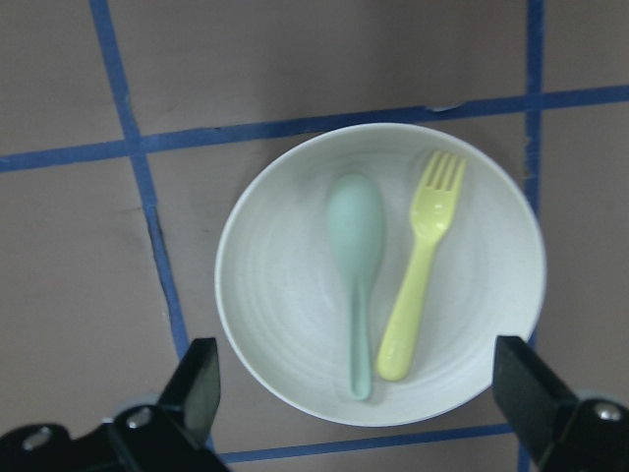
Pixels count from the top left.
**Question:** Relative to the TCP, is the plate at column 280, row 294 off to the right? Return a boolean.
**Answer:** false

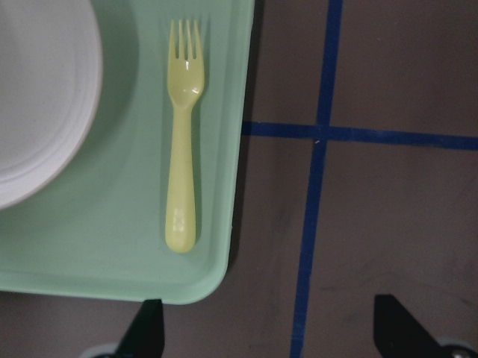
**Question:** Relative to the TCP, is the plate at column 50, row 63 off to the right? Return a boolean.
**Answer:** false

